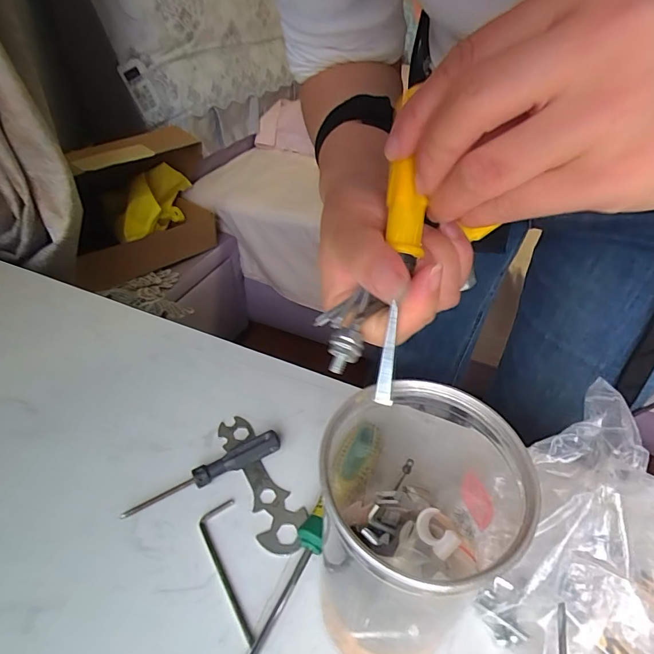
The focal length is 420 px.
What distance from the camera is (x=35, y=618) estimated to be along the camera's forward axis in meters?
0.274

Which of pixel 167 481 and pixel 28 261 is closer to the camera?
pixel 167 481

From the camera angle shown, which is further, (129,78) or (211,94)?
(211,94)

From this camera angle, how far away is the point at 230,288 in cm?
114.1

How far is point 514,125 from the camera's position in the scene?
13.2cm

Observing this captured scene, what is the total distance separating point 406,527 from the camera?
0.260 m

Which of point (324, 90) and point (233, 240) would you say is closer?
point (324, 90)

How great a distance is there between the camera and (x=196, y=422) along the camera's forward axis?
387mm

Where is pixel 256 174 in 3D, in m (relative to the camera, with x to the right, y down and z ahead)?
(-0.203, -0.436, 1.215)

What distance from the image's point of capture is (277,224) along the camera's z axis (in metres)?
1.086

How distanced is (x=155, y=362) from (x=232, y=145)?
0.967 m

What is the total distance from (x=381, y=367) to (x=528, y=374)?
0.361 m

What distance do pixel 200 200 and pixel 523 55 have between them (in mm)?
1067

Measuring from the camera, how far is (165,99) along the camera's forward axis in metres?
1.052

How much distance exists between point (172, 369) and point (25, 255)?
1.320 ft

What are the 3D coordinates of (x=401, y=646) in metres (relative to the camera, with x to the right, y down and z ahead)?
(0.040, 0.173, 0.229)

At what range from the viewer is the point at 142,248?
3.053ft

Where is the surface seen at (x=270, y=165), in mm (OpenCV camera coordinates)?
(-169, -480, 1258)

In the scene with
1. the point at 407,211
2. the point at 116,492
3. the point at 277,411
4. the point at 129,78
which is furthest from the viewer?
the point at 129,78

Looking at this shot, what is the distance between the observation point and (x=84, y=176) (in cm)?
81.7

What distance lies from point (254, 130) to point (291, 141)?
0.116m

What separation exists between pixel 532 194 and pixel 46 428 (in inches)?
16.94

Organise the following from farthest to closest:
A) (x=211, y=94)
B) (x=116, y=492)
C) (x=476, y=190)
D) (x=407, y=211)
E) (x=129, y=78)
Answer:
(x=211, y=94) > (x=129, y=78) > (x=116, y=492) > (x=407, y=211) > (x=476, y=190)
